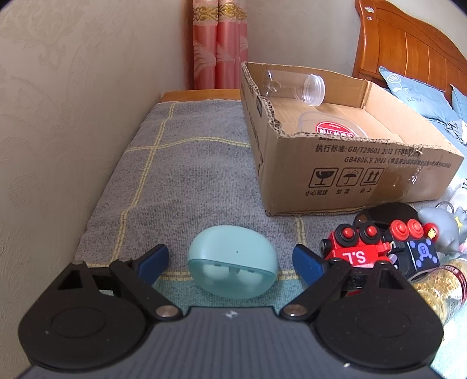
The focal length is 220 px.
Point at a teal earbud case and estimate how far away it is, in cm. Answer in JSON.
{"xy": [233, 261], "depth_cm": 12.3}
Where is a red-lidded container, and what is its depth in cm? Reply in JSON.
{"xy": [333, 128], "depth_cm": 18.0}
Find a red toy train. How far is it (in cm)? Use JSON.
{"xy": [365, 248], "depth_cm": 12.5}
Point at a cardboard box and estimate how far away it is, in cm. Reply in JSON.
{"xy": [365, 172], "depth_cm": 14.6}
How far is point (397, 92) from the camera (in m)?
0.846
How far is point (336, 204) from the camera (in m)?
0.172
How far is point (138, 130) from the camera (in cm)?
28.0
